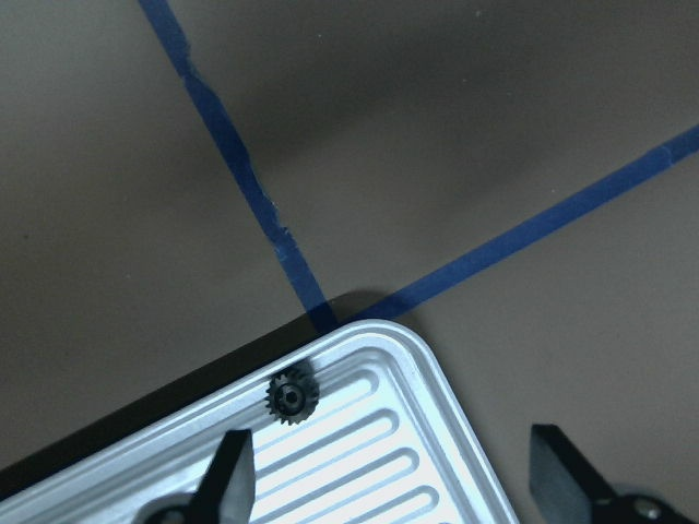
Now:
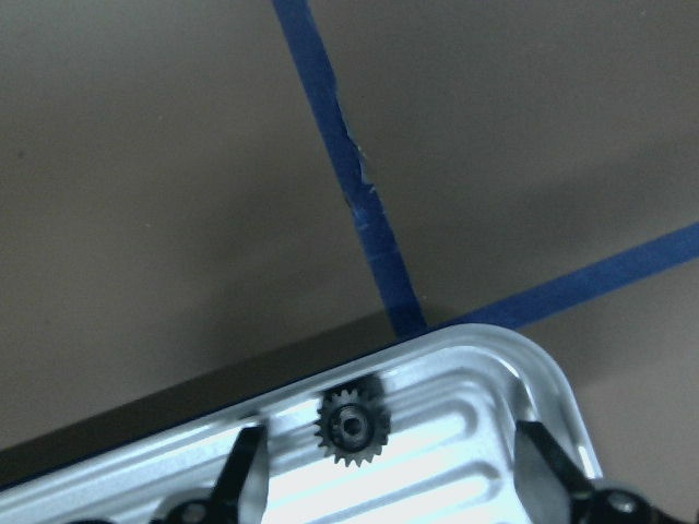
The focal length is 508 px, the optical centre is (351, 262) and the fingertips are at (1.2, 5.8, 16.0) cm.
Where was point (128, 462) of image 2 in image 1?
[141, 441]
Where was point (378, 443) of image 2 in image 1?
[308, 407]
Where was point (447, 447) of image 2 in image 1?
[360, 402]
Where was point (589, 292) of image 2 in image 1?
[448, 282]
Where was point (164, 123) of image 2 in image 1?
[129, 201]
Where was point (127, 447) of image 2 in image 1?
[138, 432]
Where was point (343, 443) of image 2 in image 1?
[286, 409]
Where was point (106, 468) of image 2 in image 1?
[126, 448]
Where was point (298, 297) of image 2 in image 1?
[244, 313]
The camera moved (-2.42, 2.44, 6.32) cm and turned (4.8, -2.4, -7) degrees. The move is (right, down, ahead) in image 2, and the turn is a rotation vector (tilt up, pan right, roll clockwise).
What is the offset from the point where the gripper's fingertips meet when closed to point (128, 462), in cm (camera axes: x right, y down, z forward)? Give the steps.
Match in image 1: (141, 441)
Lens distortion: small
Corrected for the turn = (141, 441) rotated by (-4.8, 2.4, 7) degrees = (136, 460)
Disparity in x = 136 - 128 = 8 px, too small to triangulate
Estimated depth ≈ 14.8 cm
Right of the camera = (x - centre x) × depth / focal length = (128 - 351) × 14.8 / 508 = -6.5 cm
Down from the camera = (y - centre y) × depth / focal length = (462 - 262) × 14.8 / 508 = 5.8 cm
Offset = (right, down, depth) - fingertips = (-6.5, 5.8, 14.8) - (1.2, 5.8, 16.0) = (-7.7, 0.0, -1.2) cm
Between the fingers? no
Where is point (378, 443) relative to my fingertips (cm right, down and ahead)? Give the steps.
Match in image 1: (308, 407)
Lens distortion: small
Corrected for the turn = (308, 407) rotated by (-4.8, 2.4, 7) degrees = (308, 448)
Disparity in x = 308 - 378 = -70 px
Pixels from centre = 308 - 351 = -43 px
Depth = (focal length × move right - pixels from centre × move ahead) / disparity = (508 × (-2.42) - (-43) × 6.32) / (-70) = (-1229.36 - (-271.76)) / (-70) = -957.6 / (-70) = 13.7 cm
Right of the camera = (x - centre x) × depth / focal length = (378 - 351) × 13.7 / 508 = 0.7 cm
Down from the camera = (y - centre y) × depth / focal length = (443 - 262) × 13.7 / 508 = 4.9 cm
Offset = (right, down, depth) - fingertips = (0.7, 4.9, 13.7) - (1.2, 5.8, 16.0) = (-0.5, -0.9, -2.3) cm
Between the fingers? maybe
